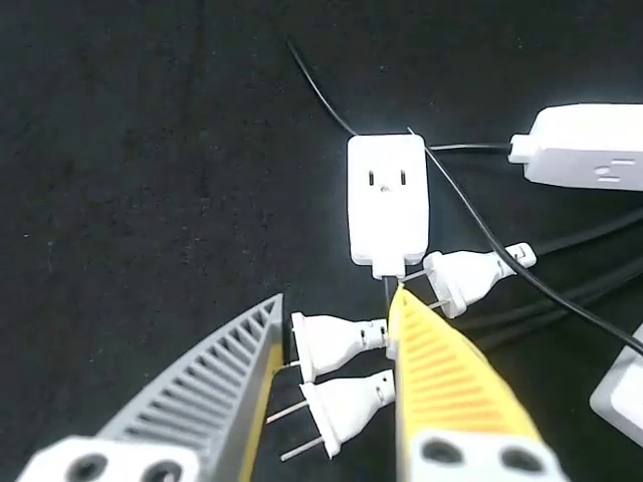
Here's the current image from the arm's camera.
- Depth reading at point (389, 383) (inches)? Return JSON.
- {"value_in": 6.1}
- farther from camera: point (509, 86) or point (399, 241)? Return JSON.
- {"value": "point (509, 86)"}
- So how far is point (346, 182) from point (509, 86) (inches)? Return JSON.
- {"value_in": 3.4}
